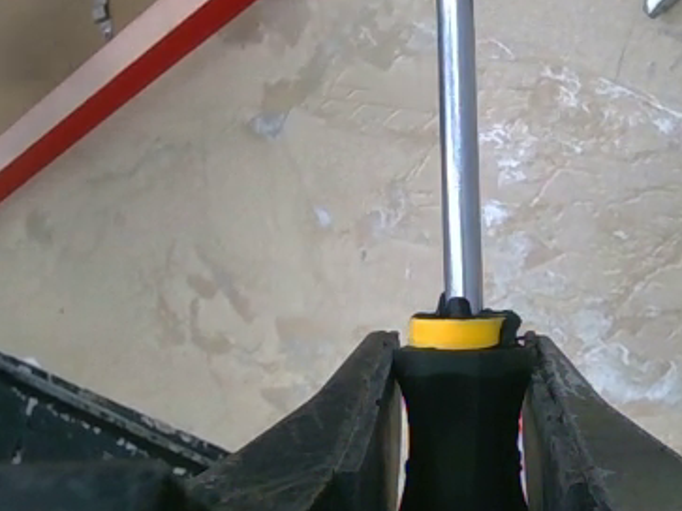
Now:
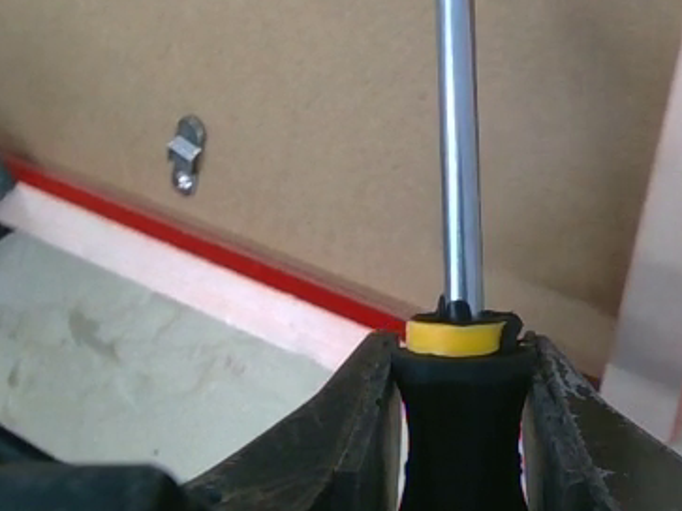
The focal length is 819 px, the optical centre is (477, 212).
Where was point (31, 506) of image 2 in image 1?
on the gripper
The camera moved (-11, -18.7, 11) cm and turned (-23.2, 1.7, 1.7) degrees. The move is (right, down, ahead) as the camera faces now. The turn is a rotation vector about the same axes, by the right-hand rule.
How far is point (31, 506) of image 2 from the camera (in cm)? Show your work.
In image 1: it moves with the camera, so can't triangulate
Depth by eye ≈ 3.2 cm
